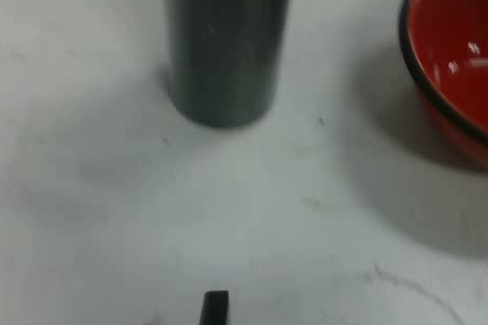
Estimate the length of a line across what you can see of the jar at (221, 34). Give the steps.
Physical size ≈ 5.8 cm
Edge pixels: (168, 34), (283, 34)
Size in pixels = 283 − 168 = 115 px
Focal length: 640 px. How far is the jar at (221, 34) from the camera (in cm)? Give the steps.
Depth = focal length × physical size / size in pixels = 640 × 5.8 / 115 = 32.3 cm
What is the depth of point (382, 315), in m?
0.325
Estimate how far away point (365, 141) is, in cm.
37.6
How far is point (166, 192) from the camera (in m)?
0.348
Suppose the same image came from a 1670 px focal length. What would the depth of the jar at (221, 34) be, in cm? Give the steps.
Depth = focal length × physical size / size in pixels = 1670 × 5.8 / 115 = 84.2 cm
